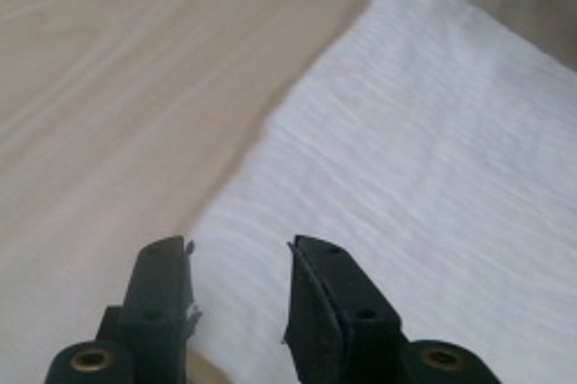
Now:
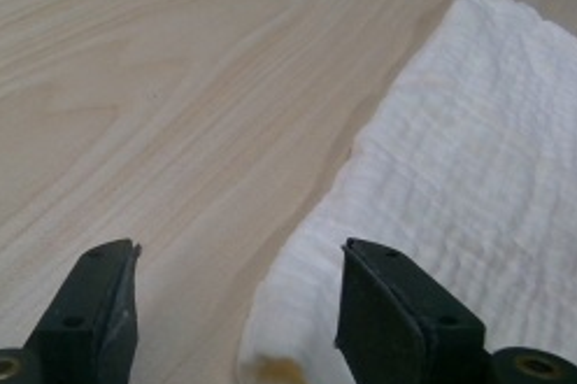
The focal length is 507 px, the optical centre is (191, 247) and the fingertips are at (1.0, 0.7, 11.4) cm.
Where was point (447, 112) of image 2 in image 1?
[355, 95]
